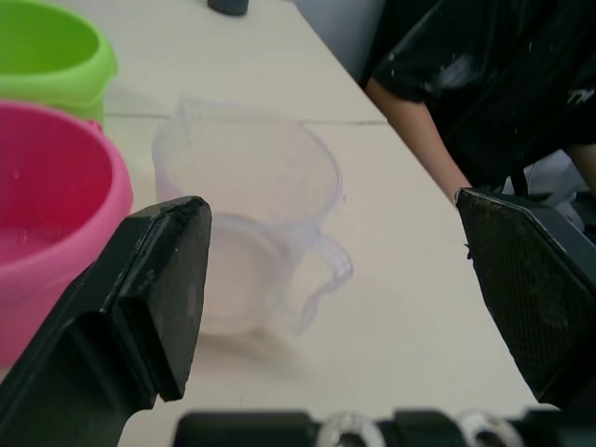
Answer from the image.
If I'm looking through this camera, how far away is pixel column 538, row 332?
66 mm.
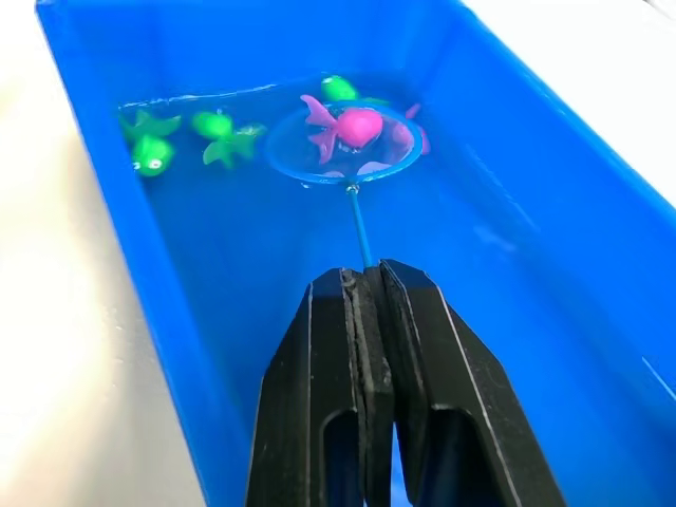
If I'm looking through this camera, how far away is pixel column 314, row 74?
243 mm.
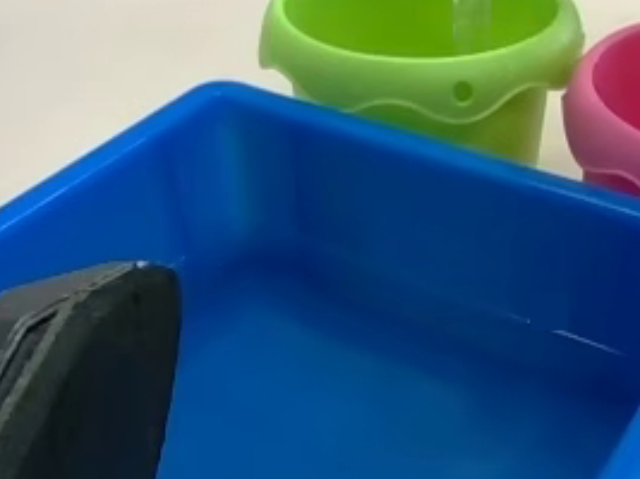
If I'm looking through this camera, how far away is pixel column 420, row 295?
327 mm.
